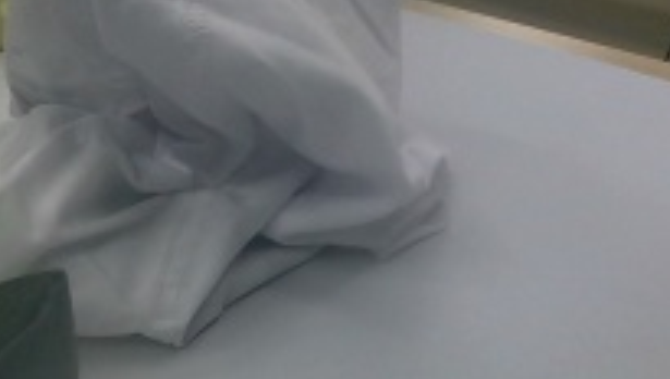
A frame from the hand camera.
In this image, is the spot at (485, 60) over 20 centimeters away from the camera? Reply YES or NO.
YES
Work out how far the spot at (449, 377) is from the camera's viewpoint. (in centimeters) No need to be exact.
20 centimeters
Can you see whether the spot at (161, 233) or the spot at (495, 50) is farther from the camera?
The spot at (495, 50)
Distance from the spot at (521, 227) to the spot at (449, 377) in centimeters? No need to be exact.
9 centimeters
Depth-wise, the spot at (423, 21) or the spot at (465, 227): which comes first?
The spot at (465, 227)
Estimate the distance that separates the spot at (465, 227) and the spot at (485, 60). (in centimeters) No need to be exact.
19 centimeters
